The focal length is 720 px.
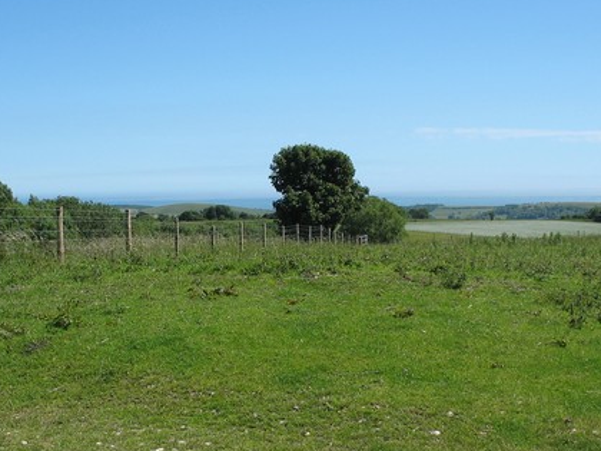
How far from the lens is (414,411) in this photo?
406 inches

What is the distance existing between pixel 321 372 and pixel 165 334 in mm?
3447

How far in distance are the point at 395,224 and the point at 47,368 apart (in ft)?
150

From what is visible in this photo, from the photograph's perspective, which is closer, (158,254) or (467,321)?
(467,321)

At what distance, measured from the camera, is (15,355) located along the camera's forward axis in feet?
42.5

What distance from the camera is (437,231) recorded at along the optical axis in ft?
232

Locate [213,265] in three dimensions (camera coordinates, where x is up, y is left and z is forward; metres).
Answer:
(-1.25, 2.68, 22.11)

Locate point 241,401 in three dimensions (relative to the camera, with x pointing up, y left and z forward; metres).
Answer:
(-2.69, 0.91, 10.78)

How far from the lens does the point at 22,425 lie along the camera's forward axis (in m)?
9.85

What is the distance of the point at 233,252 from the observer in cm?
2577

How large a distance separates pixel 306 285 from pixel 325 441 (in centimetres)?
974

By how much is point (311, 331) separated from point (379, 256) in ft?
37.6

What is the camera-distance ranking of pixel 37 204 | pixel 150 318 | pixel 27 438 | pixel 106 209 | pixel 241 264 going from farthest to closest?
pixel 106 209, pixel 37 204, pixel 241 264, pixel 150 318, pixel 27 438

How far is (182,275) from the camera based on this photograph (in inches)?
808

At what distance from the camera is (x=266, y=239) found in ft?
109

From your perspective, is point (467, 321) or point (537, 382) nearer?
point (537, 382)

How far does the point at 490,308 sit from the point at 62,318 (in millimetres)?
9499

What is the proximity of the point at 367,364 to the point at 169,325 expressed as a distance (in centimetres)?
426

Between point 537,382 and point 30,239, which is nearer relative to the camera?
point 537,382

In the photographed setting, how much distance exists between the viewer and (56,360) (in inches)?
499

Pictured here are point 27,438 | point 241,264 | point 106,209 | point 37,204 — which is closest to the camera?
point 27,438

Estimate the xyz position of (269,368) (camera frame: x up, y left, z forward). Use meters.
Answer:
(-2.46, 0.53, 12.18)

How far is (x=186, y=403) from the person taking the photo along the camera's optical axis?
35.4 feet
